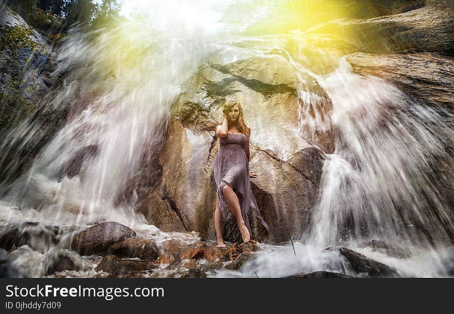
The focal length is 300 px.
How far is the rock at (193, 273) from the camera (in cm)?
334.6
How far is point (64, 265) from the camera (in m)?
3.652
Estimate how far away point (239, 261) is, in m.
3.578
